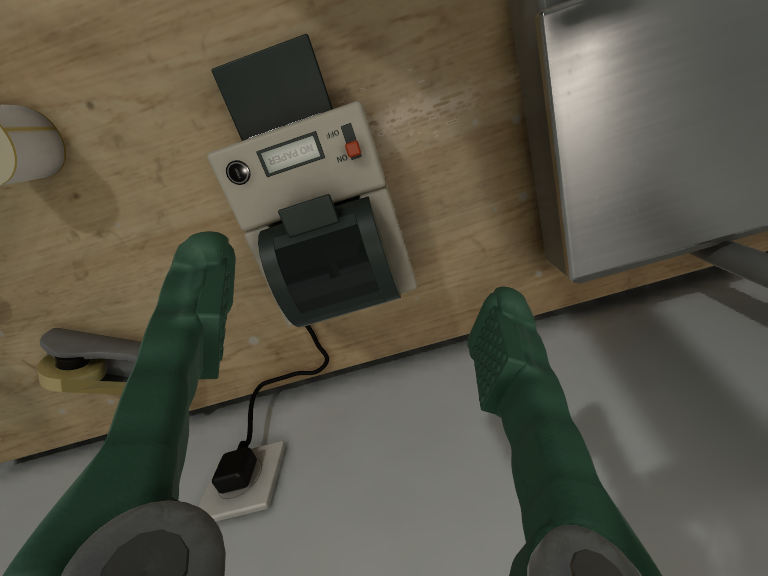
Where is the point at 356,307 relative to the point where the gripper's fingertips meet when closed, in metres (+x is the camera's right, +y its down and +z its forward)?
(-0.020, 0.016, 0.244)

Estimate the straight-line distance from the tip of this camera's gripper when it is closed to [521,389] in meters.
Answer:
0.061

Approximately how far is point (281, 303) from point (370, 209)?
0.122 meters

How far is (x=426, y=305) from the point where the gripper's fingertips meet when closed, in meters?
0.364

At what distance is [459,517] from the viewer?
0.314 metres

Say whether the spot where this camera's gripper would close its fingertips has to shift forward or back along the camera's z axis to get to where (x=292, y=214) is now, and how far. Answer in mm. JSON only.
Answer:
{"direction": "forward", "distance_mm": 205}

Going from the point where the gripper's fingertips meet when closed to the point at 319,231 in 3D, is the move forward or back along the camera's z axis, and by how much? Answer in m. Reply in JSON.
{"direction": "forward", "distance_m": 0.212}

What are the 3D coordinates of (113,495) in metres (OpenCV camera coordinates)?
(-0.038, 0.030, 0.054)

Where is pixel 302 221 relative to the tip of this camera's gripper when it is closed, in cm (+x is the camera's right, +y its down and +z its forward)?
(-6.6, -6.4, 20.8)

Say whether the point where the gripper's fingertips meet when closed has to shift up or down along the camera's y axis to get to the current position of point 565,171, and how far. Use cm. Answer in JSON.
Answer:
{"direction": "up", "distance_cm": 10.4}

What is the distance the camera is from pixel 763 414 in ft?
1.026

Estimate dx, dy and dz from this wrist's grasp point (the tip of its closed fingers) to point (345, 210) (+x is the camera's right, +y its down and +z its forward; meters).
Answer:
(-0.028, -0.075, 0.216)

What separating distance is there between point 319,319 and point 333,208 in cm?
11.5

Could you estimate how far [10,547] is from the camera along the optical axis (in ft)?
1.450

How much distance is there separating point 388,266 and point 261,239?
12.3cm

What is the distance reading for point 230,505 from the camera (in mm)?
386

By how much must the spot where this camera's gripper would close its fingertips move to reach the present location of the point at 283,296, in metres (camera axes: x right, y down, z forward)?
(-0.087, 0.005, 0.222)

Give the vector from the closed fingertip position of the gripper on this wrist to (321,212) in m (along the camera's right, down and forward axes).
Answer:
(-0.048, -0.071, 0.205)

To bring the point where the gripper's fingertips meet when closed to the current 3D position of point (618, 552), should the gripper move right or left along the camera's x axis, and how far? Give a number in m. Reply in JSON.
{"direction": "right", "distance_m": 0.047}

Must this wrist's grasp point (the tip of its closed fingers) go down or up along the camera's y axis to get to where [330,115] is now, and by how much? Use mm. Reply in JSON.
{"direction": "up", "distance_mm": 155}
